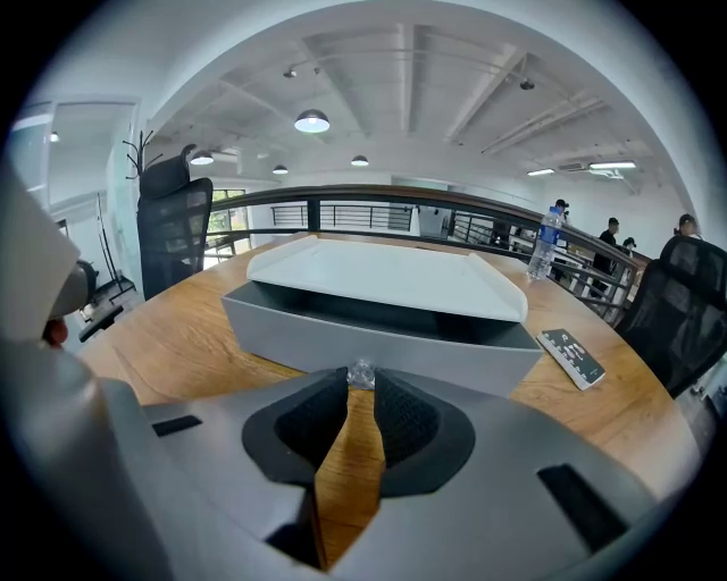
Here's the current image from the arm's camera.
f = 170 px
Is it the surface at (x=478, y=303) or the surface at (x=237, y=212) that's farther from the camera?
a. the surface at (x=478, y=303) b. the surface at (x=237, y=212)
b
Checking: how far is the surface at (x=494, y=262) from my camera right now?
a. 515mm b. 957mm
a
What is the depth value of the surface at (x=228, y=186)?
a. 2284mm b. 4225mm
b
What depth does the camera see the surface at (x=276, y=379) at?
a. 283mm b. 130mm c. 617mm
b
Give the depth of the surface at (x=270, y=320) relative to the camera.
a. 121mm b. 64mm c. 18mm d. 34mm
a
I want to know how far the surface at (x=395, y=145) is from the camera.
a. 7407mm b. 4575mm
b
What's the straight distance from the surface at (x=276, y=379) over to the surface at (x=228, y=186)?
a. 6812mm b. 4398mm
a
